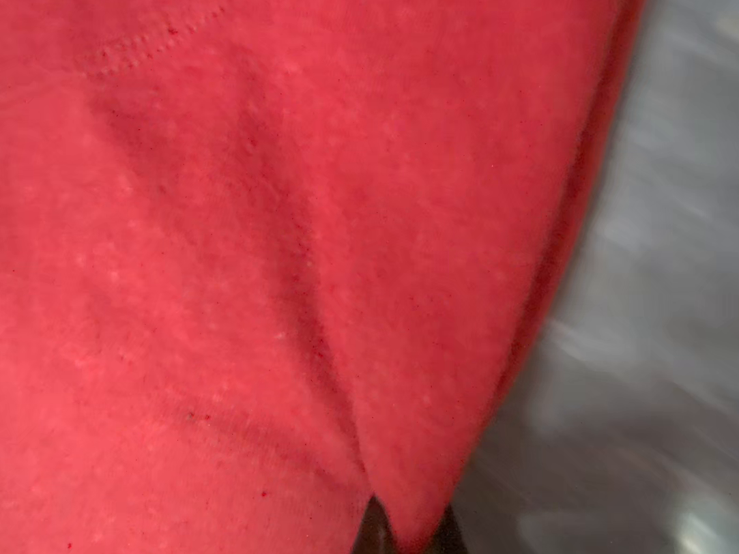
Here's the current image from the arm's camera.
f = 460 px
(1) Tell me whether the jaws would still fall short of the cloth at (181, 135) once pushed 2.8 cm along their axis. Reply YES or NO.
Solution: YES.
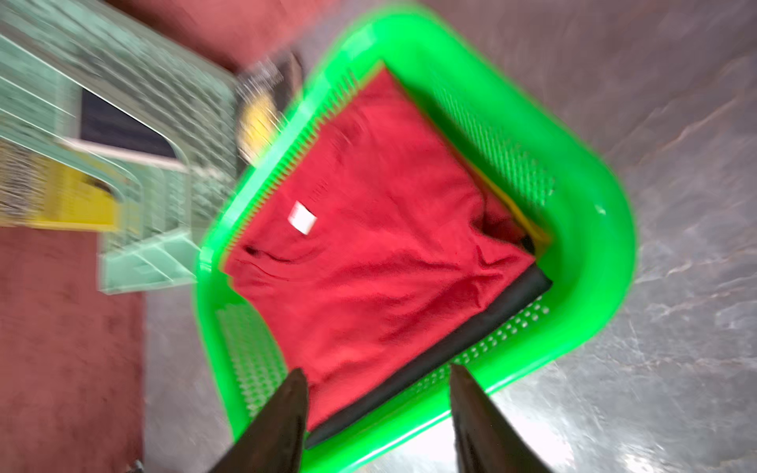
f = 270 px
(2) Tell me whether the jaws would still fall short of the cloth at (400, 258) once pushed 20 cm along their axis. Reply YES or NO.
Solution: NO.
